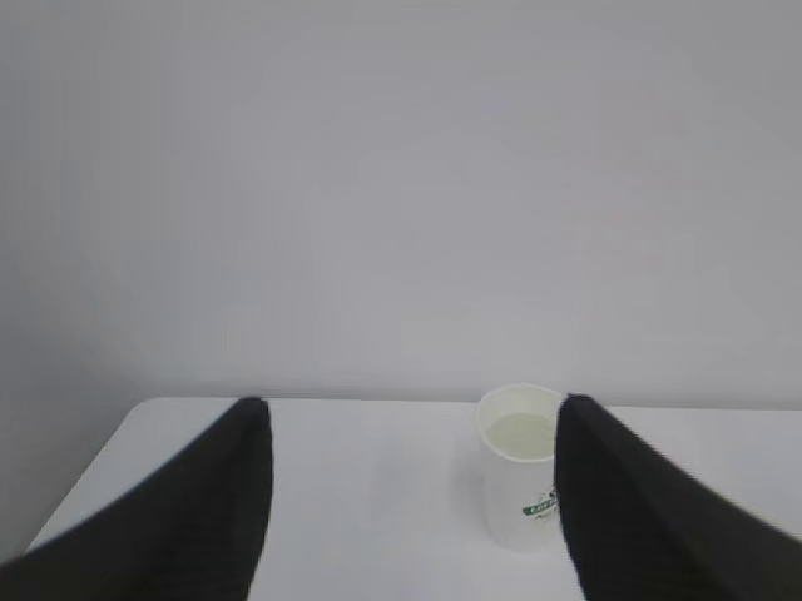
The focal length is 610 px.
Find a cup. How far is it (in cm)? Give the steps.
Pixel: (516, 416)
Edges: (515, 550), (520, 384)
Size in the image = sqrt((520 - 515)^2 + (550 - 384)^2) = 166 px
Actual size ≈ 13.0 cm
Distance from the camera = focal length * actual size / size in the image = 610 * 13.0 / 166 = 47.8 cm
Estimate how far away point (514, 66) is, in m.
0.50
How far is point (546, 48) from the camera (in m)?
0.49
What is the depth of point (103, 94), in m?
0.54
